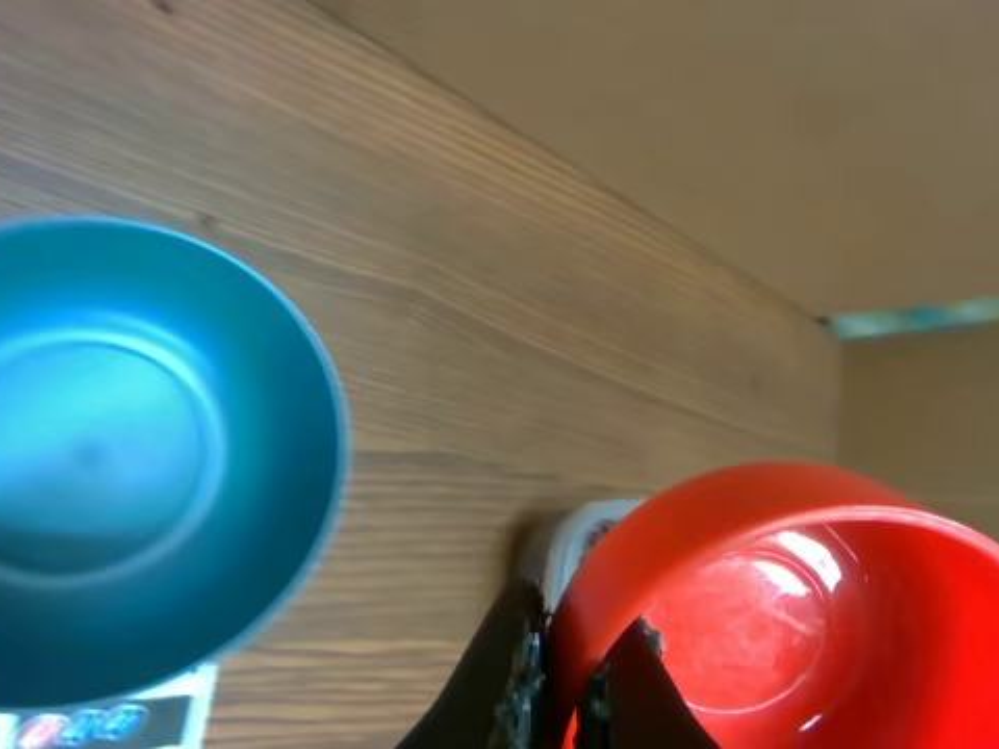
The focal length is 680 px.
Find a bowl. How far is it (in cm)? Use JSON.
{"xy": [130, 444], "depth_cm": 29.0}
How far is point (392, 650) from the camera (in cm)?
40.9
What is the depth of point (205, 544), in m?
0.298
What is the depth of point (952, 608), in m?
0.103
